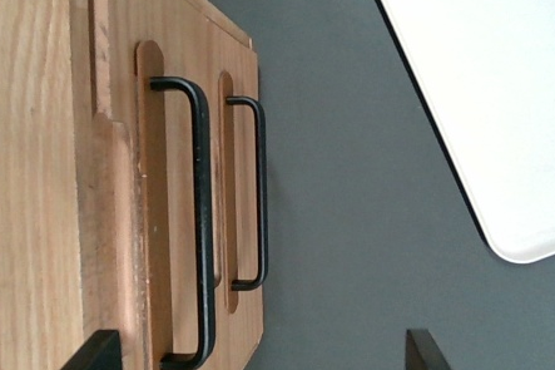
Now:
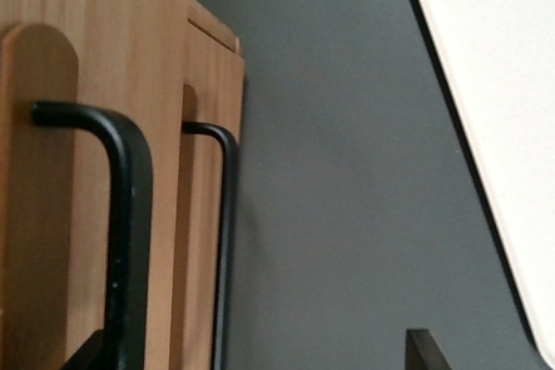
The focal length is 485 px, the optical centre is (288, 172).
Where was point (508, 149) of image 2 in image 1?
[454, 102]
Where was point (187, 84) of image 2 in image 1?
[225, 71]
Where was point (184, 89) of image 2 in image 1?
[223, 75]
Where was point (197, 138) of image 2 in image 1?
[234, 108]
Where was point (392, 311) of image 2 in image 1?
[382, 229]
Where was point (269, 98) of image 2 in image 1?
[278, 80]
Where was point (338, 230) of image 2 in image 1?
[337, 173]
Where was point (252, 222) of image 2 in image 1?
[272, 174]
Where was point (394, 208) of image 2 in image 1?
[376, 153]
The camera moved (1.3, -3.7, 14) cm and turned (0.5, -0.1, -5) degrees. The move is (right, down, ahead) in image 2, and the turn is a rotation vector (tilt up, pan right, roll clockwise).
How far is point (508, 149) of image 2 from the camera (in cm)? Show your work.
Match in image 1: (454, 102)
Lens distortion: small
Without the rotation = (454, 102) rotated by (-0.5, 0.1, 5) degrees = (460, 121)
Shift in x = 460 − 508 = -48 px
Pixels from centre = 460 − 288 = 172 px
Depth = (focal length × move right − pixels from centre × move ahead) ÷ shift = (485 × 1.3 − 172 × 14) ÷ (-48) = (630.5 − 2408) ÷ (-48) = -1777.5 ÷ (-48) = 37.0 cm
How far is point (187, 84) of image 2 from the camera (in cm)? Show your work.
Match in image 1: (225, 71)
Lens distortion: small
Without the rotation = (225, 71) rotated by (-0.5, 0.1, 5) degrees = (235, 70)
Shift in x = 235 − 187 = 48 px
Pixels from centre = 235 − 288 = -53 px
Depth = (focal length × move right − pixels from centre × move ahead) ÷ shift = (485 × 1.3 − (-53) × 14) ÷ 48 = (630.5 − (-742)) ÷ 48 = 1372.5 ÷ 48 = 28.6 cm
